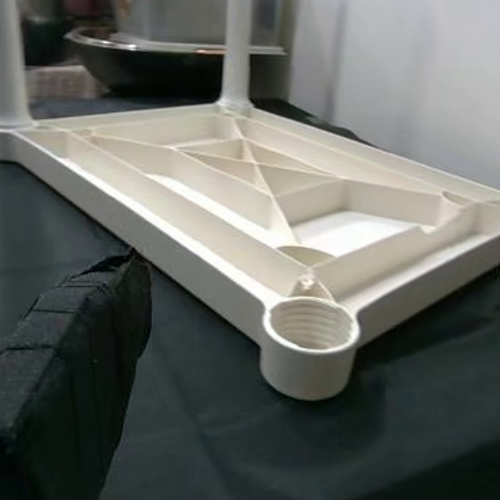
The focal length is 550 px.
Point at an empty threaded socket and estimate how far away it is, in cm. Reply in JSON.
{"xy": [309, 332], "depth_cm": 30.5}
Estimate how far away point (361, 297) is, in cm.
36.4
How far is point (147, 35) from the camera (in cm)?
89.8
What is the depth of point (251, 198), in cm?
48.6
